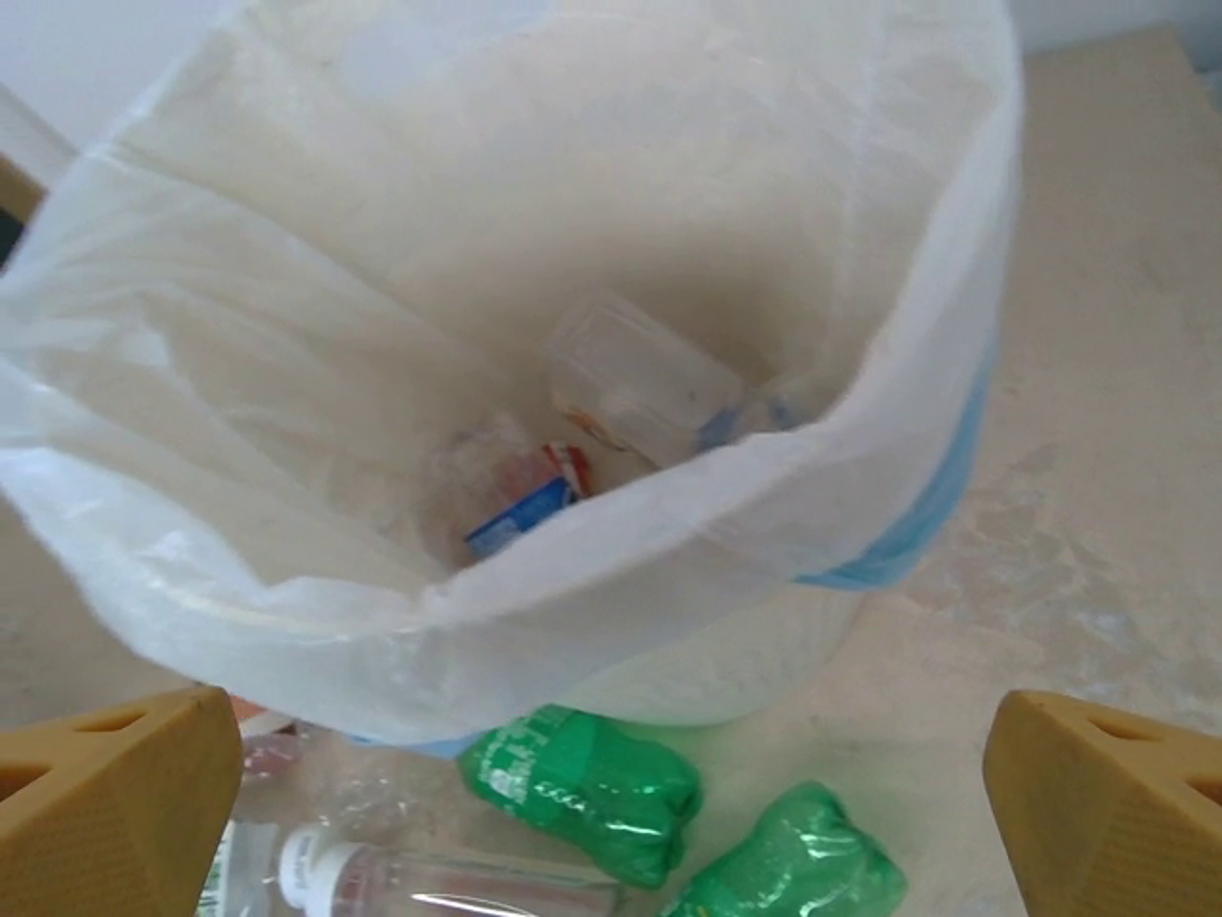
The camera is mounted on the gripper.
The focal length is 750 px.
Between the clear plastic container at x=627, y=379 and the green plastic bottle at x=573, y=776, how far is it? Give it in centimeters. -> 19.0
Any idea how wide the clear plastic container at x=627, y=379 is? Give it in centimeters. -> 8.7
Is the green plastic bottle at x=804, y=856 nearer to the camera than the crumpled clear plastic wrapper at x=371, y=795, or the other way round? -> green plastic bottle
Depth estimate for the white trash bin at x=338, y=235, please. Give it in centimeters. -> 30.9
